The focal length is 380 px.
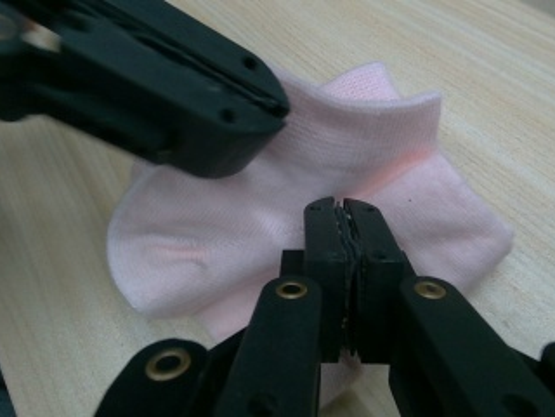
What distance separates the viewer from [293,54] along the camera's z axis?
161 millimetres

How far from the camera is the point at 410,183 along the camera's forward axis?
3.84 inches

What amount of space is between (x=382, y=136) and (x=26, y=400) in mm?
127

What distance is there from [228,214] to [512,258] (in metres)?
0.08

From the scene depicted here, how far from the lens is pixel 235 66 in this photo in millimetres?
73

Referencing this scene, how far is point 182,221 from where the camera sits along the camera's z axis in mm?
100

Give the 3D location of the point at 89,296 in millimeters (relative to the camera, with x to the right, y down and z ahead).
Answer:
(-61, 29, 128)

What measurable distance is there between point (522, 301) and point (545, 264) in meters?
0.01

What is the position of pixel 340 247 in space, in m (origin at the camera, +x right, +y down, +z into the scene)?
(0.013, 0.008, 0.073)

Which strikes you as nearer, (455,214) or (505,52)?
(455,214)

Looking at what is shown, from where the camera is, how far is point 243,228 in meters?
0.10

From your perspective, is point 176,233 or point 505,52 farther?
point 505,52

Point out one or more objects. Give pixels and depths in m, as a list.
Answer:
- pink sock [273, 202]: 0.100 m

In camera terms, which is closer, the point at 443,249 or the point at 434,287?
the point at 434,287

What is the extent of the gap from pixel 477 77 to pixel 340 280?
112mm

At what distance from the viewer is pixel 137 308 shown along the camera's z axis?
0.10 meters

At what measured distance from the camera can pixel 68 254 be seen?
138mm

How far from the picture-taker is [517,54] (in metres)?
0.14
